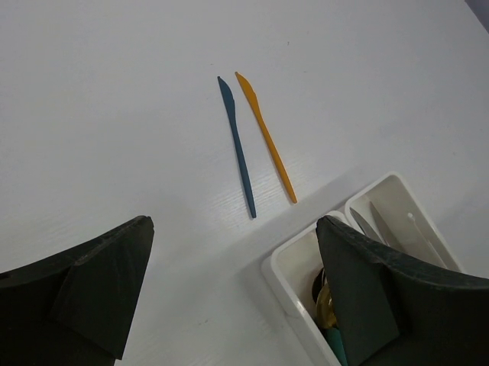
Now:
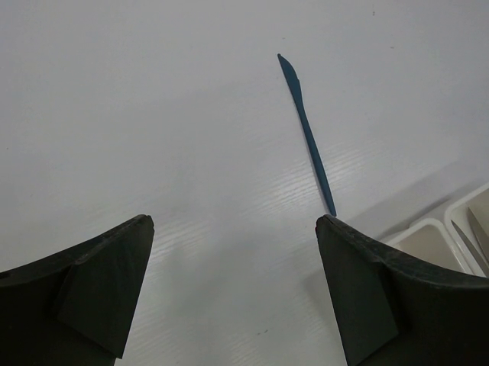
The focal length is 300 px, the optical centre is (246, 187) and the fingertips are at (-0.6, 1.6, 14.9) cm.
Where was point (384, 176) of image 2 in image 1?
[301, 180]
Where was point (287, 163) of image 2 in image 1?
[221, 173]
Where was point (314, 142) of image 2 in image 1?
[242, 154]
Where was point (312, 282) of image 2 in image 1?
[245, 275]
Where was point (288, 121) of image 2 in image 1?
[222, 137]
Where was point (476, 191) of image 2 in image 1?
[372, 185]
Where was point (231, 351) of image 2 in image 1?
[185, 346]
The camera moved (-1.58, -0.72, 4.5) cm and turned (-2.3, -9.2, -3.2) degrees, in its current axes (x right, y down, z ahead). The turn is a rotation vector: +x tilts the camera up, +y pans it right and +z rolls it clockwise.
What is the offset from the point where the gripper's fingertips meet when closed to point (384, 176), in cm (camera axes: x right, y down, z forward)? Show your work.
Same point in image 1: (301, 180)
Lens distortion: small
Corrected for the turn = (301, 180) rotated by (2.3, 9.2, 3.2) degrees = (354, 172)
Disparity in x = 354 - 384 = -30 px
Pixels from centre = 354 - 246 = 108 px
Depth = (focal length × move right - pixels from centre × move ahead) / disparity = (300 × (-1.58) - 108 × 4.5) / (-30) = (-474 - 486) / (-30) = -960 / (-30) = 32.0 cm
Right of the camera = (x - centre x) × depth / focal length = (384 - 246) × 32.0 / 300 = 14.7 cm
Down from the camera = (y - centre y) × depth / focal length = (176 - 187) × 32.0 / 300 = -1.2 cm
Offset = (right, down, depth) - fingertips = (14.7, -1.2, 32.0) - (-0.6, 1.6, 14.9) = (15.3, -2.8, 17.1) cm
Between the fingers? no
